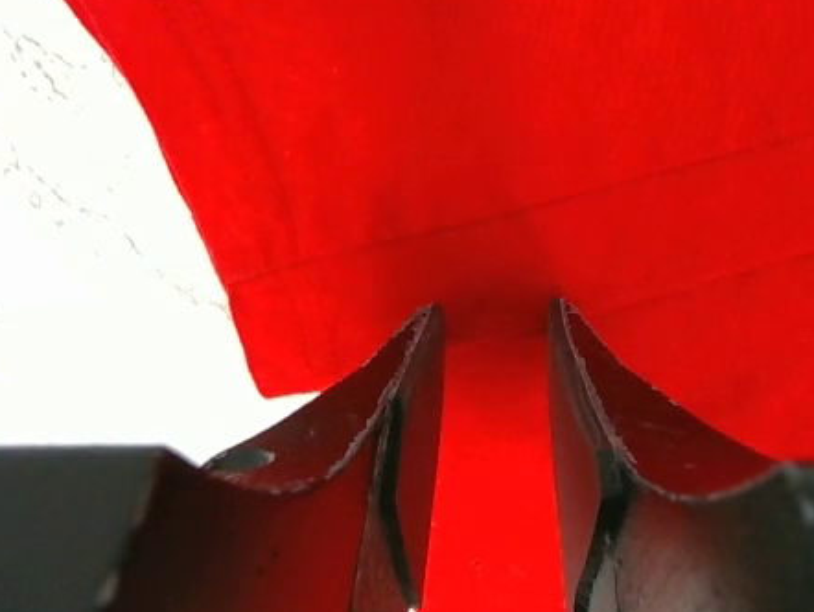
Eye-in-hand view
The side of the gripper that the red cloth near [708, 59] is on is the right.
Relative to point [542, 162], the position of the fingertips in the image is lower.
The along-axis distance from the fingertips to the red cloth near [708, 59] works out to 2.3 cm.
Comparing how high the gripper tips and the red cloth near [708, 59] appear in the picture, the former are lower.
